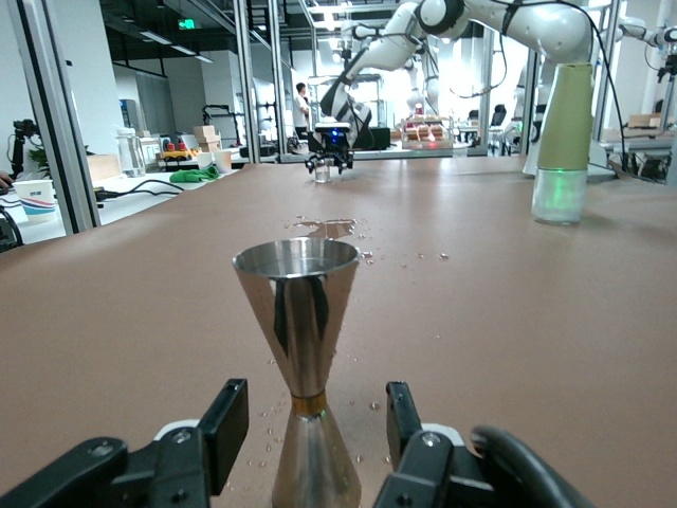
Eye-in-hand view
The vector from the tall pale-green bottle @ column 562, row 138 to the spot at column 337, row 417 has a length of 22 inches.
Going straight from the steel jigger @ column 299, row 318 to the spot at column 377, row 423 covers 5 inches.
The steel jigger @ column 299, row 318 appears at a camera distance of 5 inches.
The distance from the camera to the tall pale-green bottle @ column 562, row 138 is 24 inches.
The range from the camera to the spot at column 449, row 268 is 19 inches.
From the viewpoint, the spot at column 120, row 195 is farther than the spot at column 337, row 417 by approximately 36 inches.
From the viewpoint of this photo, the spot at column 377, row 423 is 9 inches away.
